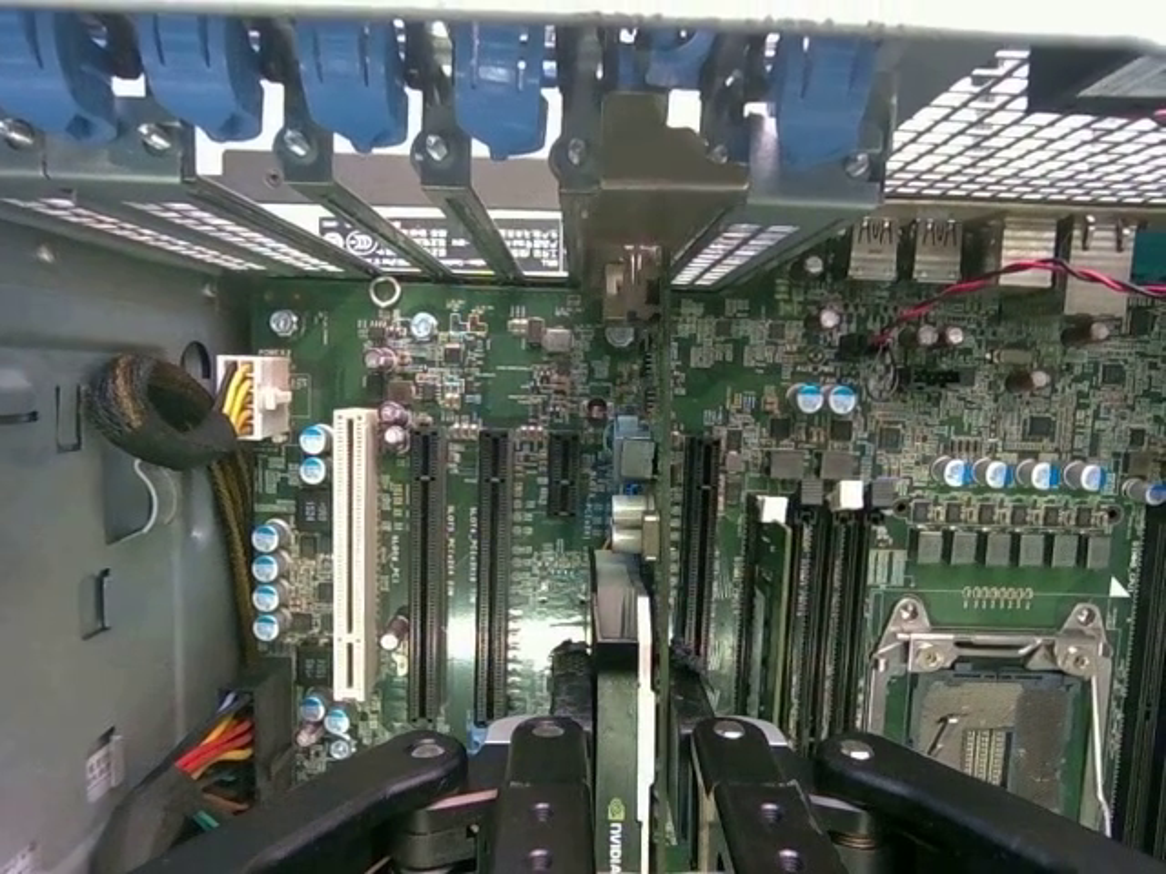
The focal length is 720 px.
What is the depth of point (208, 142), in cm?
10.4
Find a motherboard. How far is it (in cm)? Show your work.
Location: (897, 532)
Endpoints: (256, 506), (1141, 562)
Apparent span = sqrt((1141 - 256)^2 + (562 - 506)^2) = 887 px
Real span ≈ 27.4 cm
Depth = focal length * real span / apparent span = 720 * 27.4 / 887 = 22.2 cm
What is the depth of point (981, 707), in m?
0.223
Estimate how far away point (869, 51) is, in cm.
8.7
